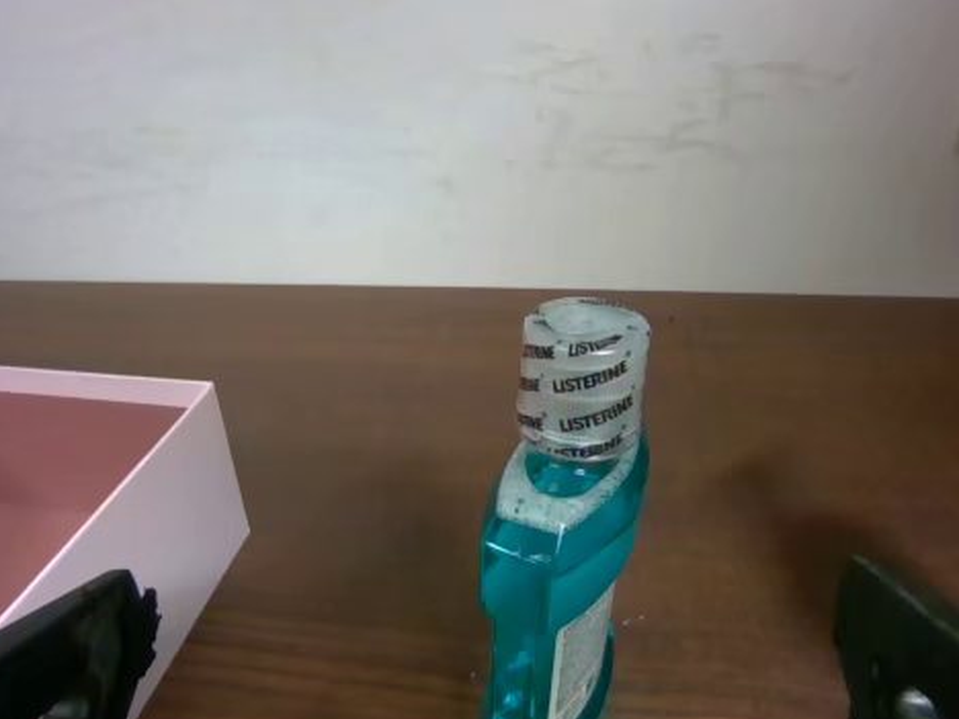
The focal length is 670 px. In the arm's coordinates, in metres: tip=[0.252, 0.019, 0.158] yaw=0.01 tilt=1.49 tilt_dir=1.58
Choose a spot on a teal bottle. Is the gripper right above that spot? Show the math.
Teal bottle: pixel (572, 486)
Where the gripper would land: below the image
Gap right in the image ≈ 0.028 m
Gap up in the image ≈ 0.069 m
Image right, in the arm's axes = (cos(yaw), sin(yaw)) = (cos(0.01), sin(0.01)) = (1.000, 0.010)
Image up, in the arm's axes = (-sin(yaw), cos(yaw)) = (-0.010, 1.000)
Move = gap right * image right + gap up * image up = 0.028 * (1.000, 0.010) + 0.069 * (-0.010, 1.000) = (0.027, 0.069) m
Goal = tip + move = (0.252, 0.019) + (0.027, 0.069) = (0.279, 0.088) m
Distance to move = sqrt(0.027^2 + 0.069^2) = 0.074 m
Lined up (within 0.02 m)? 0.074 >= 0.02, so no
